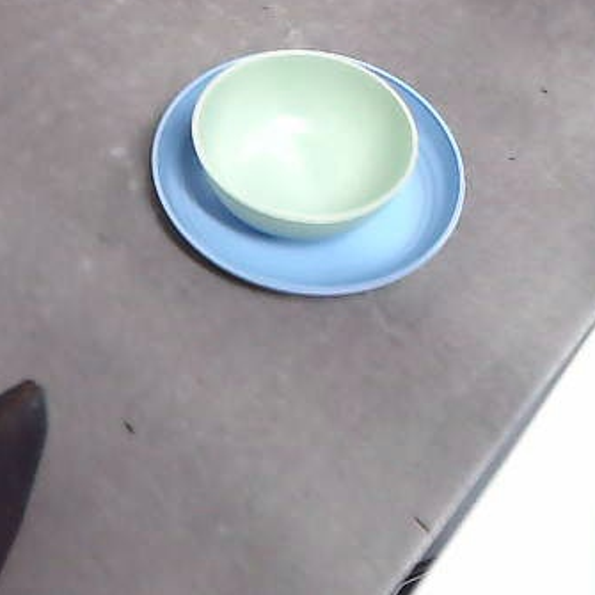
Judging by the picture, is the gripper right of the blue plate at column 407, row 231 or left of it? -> Left.
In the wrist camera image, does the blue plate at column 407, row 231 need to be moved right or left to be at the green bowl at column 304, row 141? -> Left.
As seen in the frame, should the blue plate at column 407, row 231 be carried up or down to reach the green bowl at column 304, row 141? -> Up.
